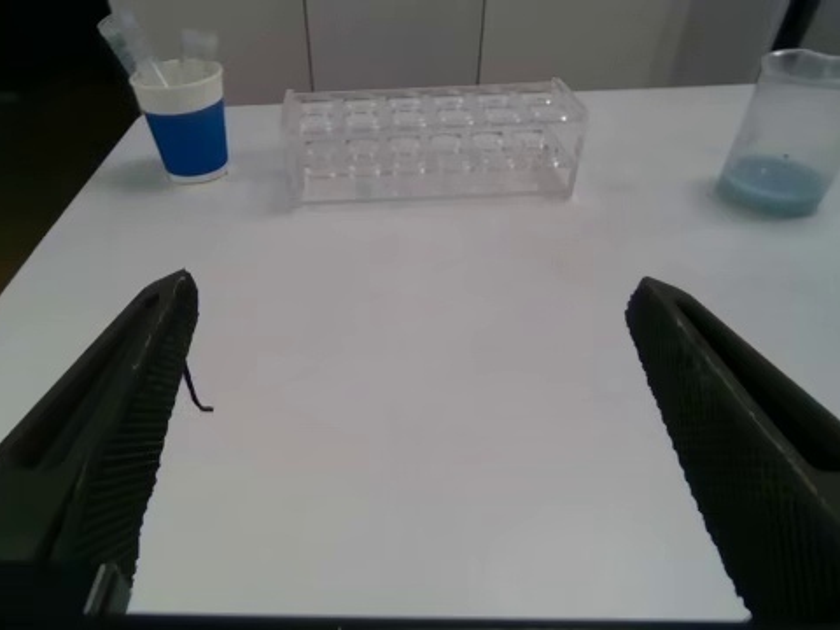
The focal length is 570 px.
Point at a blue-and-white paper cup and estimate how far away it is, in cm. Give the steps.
Pixel: (184, 107)
Opposite edges: (177, 85), (194, 183)
Size in pixels = √((194 − 177)² + (183 − 85)²) = 99 px
Actual size ≈ 8.7 cm
Distance = focal length × actual size / size in pixels = 570 × 8.7 / 99 = 50.1 cm
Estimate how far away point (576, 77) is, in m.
1.178
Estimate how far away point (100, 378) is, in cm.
8.7
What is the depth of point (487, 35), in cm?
127.1
